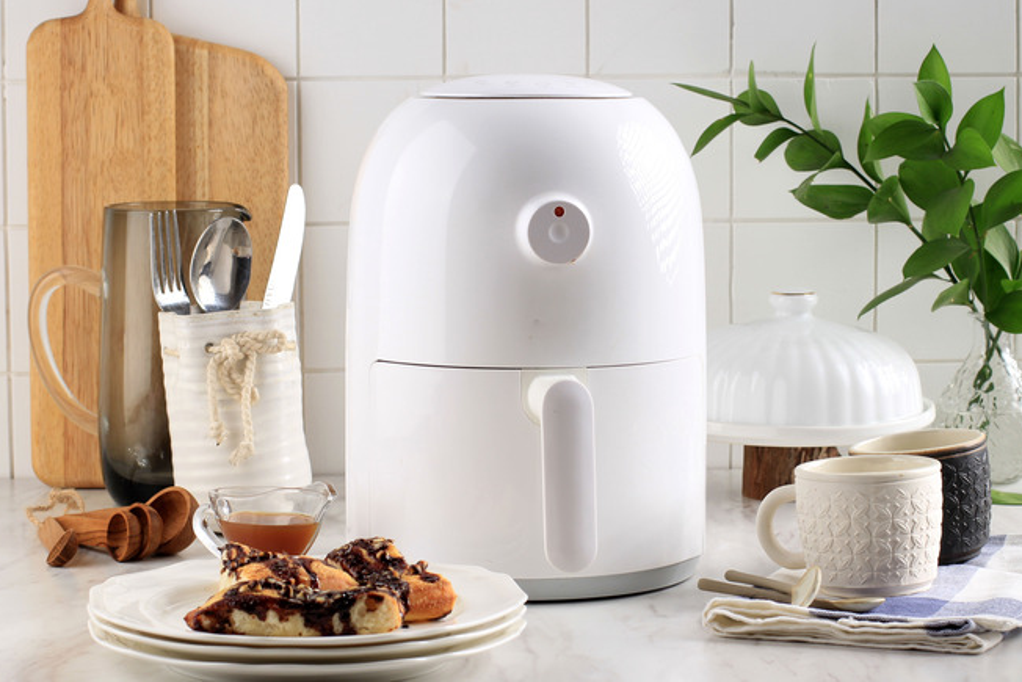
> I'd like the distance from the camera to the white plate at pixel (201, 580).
Approximately 1029mm.
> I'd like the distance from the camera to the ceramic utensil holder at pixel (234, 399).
Approximately 1237mm.
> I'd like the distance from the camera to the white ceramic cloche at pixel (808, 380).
Approximately 1289mm.
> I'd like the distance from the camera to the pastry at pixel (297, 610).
Approximately 926mm.
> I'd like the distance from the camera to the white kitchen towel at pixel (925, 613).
Approximately 1023mm.
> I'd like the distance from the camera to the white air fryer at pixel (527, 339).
Approximately 1053mm.
